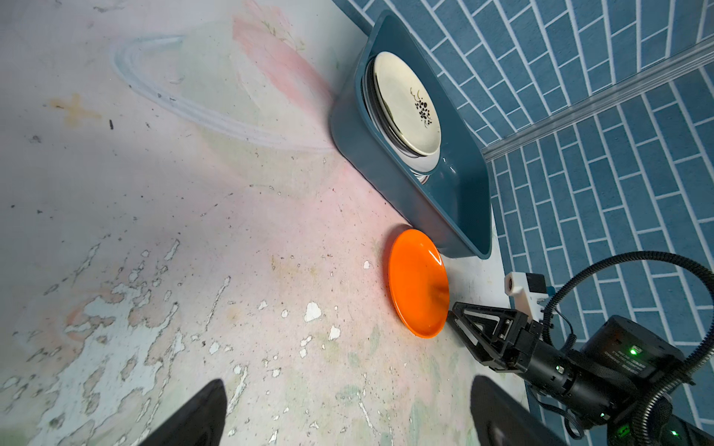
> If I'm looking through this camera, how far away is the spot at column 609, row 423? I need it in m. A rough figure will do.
0.28 m from the camera.
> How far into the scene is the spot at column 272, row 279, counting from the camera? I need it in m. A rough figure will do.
It's roughly 0.24 m from the lens.
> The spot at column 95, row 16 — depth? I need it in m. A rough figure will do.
Its depth is about 0.19 m.
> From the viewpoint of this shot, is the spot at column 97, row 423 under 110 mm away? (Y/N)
N.
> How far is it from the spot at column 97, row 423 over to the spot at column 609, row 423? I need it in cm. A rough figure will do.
Approximately 47 cm.
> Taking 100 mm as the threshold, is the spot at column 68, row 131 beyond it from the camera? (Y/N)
Y.
